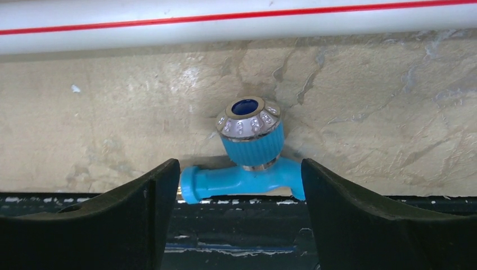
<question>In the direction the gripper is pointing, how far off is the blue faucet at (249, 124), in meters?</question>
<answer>Around 0.005 m forward.</answer>
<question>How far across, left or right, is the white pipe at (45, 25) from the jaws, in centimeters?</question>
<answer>9.5 cm left to line up with the white pipe at (45, 25).</answer>
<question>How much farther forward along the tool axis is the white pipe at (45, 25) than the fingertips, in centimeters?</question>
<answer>Estimated 3.5 cm.</answer>
